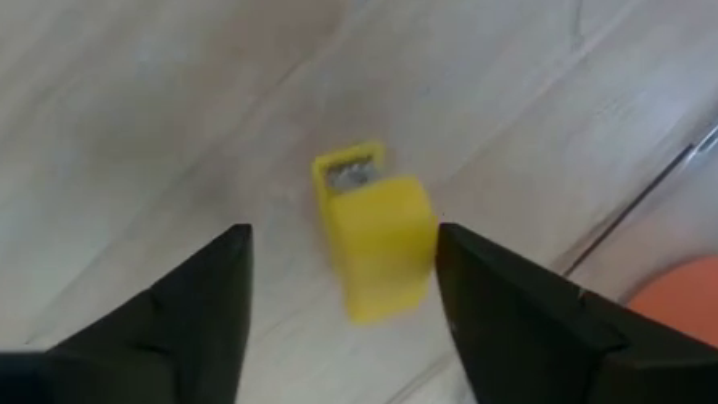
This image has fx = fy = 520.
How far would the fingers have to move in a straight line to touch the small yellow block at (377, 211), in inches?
0.6 inches in a straight line.
